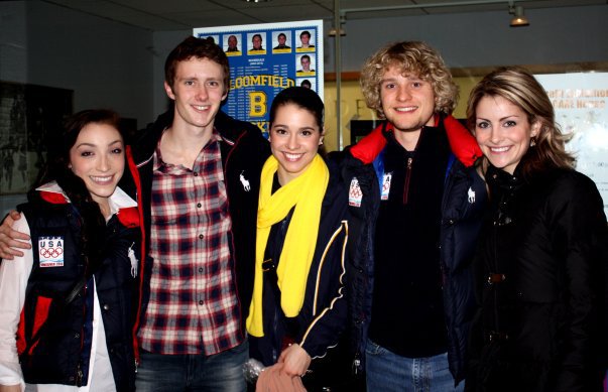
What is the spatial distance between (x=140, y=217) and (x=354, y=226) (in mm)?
837

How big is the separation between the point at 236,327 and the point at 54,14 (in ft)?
19.6

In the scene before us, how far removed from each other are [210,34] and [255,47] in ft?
0.93

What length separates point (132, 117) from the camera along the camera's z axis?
7.94m

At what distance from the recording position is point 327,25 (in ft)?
21.8

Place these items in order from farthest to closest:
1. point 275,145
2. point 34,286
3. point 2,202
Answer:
point 2,202
point 275,145
point 34,286

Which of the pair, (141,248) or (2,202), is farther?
(2,202)

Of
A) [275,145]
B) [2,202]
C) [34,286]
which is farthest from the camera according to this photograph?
[2,202]

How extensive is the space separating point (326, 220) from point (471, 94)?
0.74 m

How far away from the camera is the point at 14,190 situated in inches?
247

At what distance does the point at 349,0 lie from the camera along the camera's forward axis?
6.48m

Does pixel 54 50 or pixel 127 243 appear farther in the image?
pixel 54 50

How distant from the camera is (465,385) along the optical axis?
199cm

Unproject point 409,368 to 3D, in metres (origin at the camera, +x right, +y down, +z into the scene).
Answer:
(0.39, 0.64, 2.05)

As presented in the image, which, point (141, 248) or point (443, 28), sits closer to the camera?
point (141, 248)

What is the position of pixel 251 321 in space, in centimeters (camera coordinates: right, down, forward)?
(-21, 51, 223)

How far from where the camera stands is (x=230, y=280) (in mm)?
2215

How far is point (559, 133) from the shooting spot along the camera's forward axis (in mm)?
1934

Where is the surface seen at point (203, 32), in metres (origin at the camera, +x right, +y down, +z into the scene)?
(-0.58, -0.95, 3.18)

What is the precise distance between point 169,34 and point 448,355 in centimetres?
716

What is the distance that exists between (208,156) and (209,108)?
0.20 m

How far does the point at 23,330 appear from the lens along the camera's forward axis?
185 cm

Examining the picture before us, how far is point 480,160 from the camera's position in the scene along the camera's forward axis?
84.5 inches
